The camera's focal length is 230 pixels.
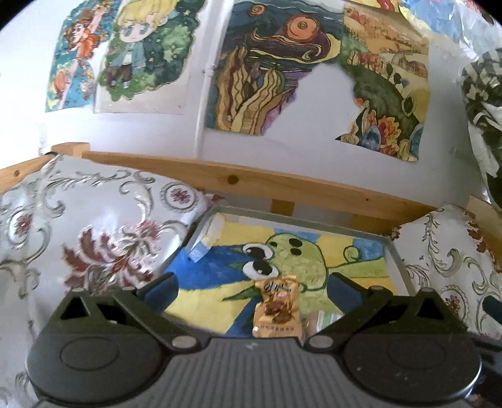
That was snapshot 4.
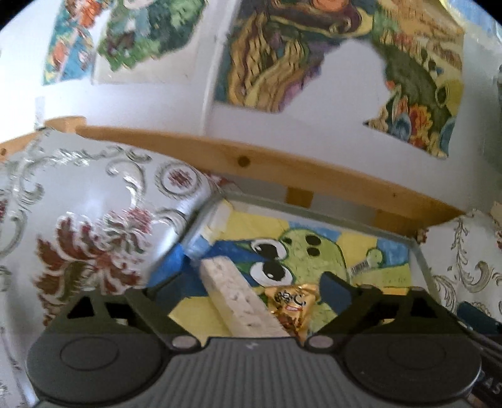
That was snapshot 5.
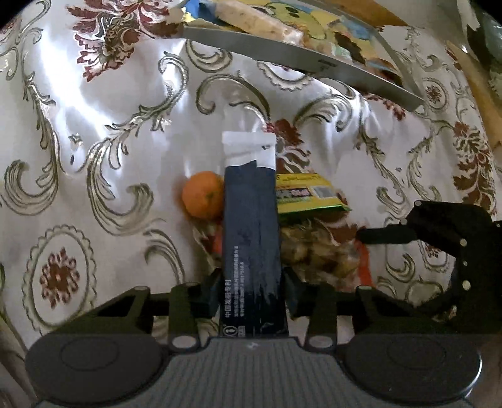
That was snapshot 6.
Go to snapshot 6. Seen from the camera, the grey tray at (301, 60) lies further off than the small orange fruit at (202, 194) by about 4.9 centimetres.
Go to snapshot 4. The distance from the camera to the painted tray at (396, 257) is 36.5 centimetres.
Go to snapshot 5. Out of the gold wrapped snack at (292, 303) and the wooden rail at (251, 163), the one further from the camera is the wooden rail.
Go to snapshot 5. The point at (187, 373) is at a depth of 4.6 centimetres.
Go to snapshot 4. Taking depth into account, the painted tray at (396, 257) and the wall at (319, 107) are 35.0 centimetres apart.
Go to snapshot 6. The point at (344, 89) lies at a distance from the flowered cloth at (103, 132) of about 25.0 centimetres.
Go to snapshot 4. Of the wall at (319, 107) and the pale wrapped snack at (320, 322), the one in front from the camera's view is the pale wrapped snack.
